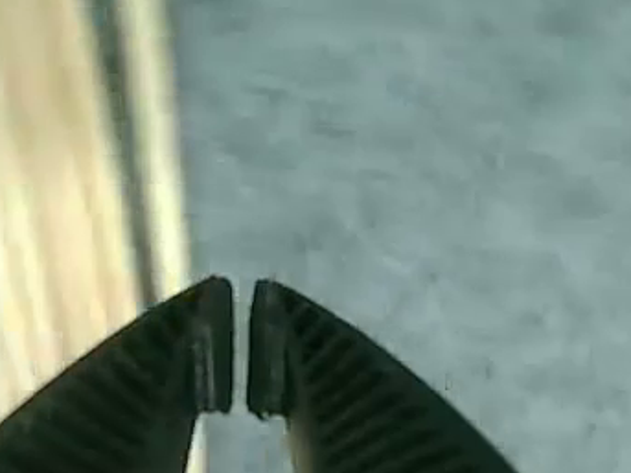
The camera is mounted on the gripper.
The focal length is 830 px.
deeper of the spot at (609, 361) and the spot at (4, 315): the spot at (609, 361)
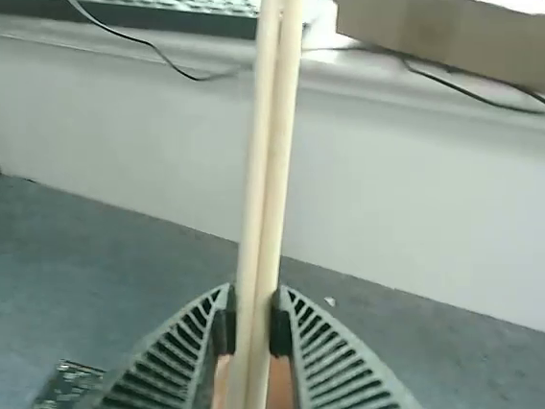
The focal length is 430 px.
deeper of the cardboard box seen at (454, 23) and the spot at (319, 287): the spot at (319, 287)
